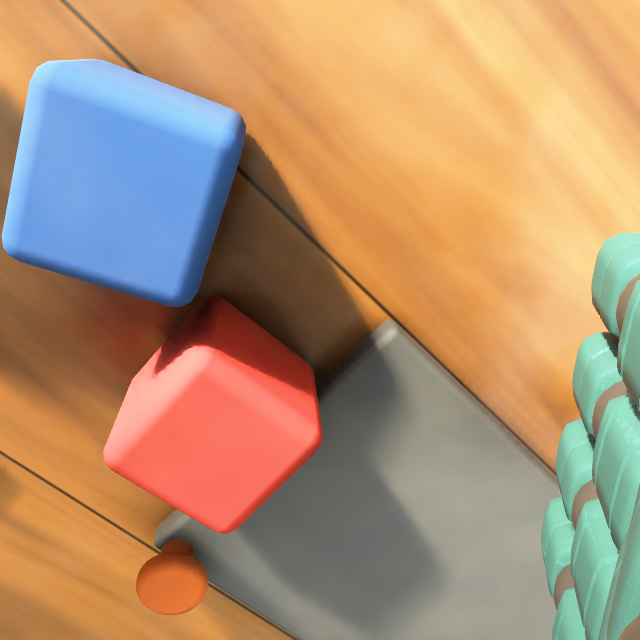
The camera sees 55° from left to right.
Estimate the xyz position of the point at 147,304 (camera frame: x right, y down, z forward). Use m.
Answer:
(-0.060, -0.005, 0.210)

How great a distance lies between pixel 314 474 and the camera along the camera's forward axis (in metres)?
0.230

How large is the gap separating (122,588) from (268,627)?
0.068m

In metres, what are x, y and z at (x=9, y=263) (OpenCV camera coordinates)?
(-0.102, -0.019, 0.200)

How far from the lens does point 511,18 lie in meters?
0.183

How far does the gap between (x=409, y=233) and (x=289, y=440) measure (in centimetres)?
8.1

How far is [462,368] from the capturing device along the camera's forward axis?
0.231 metres

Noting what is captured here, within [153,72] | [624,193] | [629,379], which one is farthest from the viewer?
[624,193]

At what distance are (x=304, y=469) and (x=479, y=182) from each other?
121mm

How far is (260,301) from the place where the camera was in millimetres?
213

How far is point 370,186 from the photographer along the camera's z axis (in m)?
0.200

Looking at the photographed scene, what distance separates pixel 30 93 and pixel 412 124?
0.362 feet

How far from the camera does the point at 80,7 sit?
17.3 centimetres

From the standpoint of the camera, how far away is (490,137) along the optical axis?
197mm

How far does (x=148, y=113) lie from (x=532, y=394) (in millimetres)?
175

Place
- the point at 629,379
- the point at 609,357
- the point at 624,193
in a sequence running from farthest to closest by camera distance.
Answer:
the point at 624,193
the point at 609,357
the point at 629,379

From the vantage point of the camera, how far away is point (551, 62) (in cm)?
18.9

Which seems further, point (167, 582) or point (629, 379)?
point (167, 582)

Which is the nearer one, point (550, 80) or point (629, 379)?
point (629, 379)

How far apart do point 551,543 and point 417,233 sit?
0.106 m

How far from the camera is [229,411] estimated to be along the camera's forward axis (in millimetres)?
172

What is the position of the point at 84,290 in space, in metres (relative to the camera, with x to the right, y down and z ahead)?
(-0.080, -0.010, 0.206)

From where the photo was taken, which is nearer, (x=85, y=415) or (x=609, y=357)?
(x=609, y=357)
